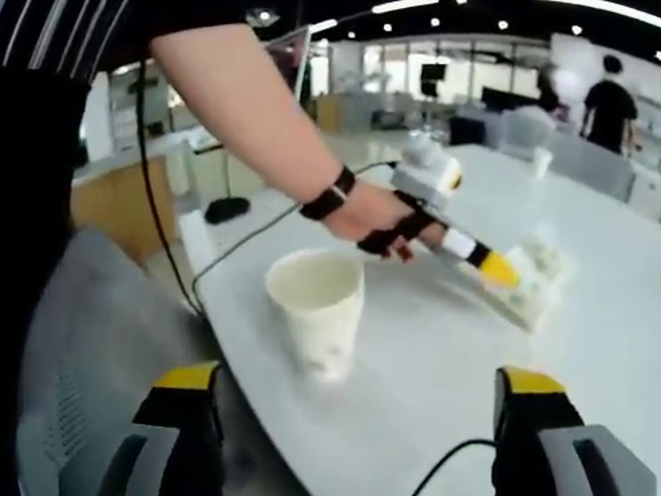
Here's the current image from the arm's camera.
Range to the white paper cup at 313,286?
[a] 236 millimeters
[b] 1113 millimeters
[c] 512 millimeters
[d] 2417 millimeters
a
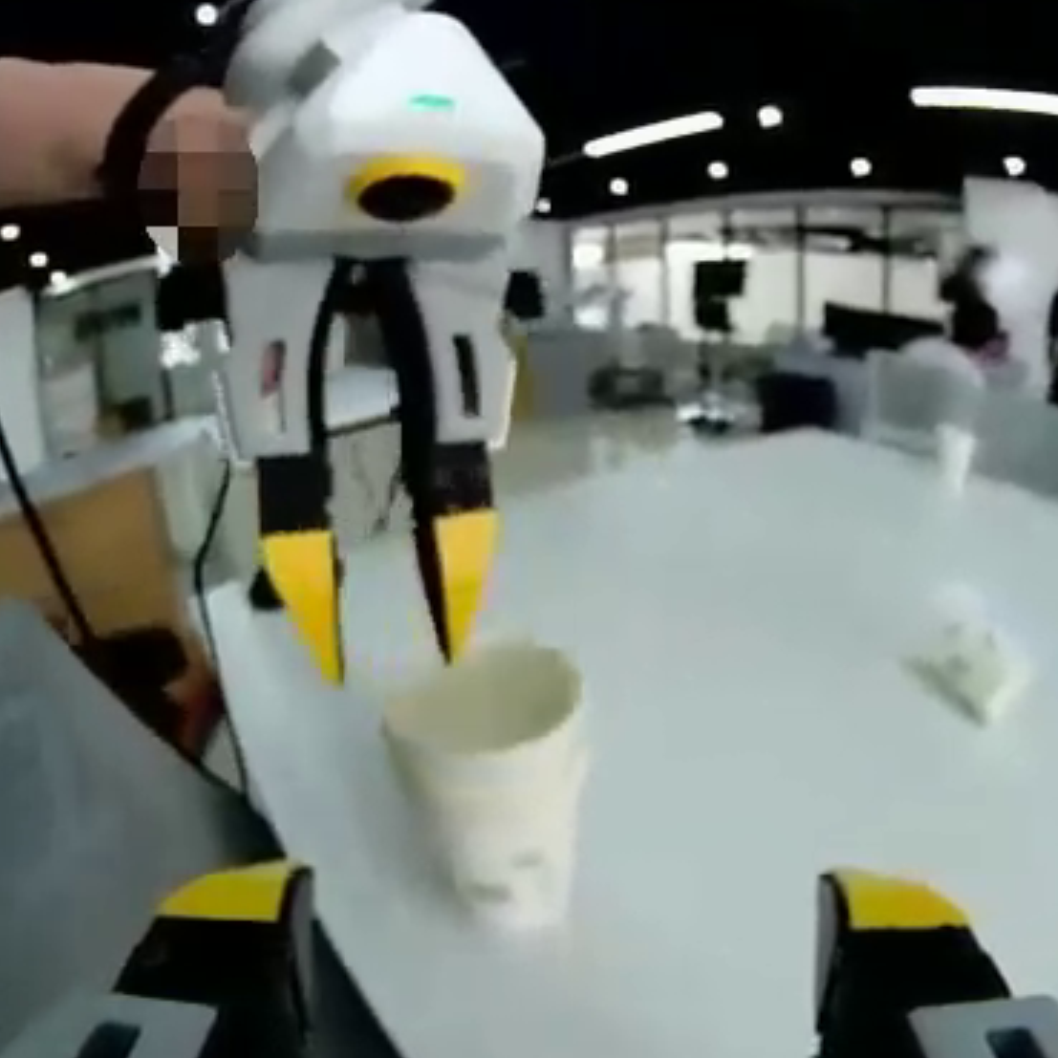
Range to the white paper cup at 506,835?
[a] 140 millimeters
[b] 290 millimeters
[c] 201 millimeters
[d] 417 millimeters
c
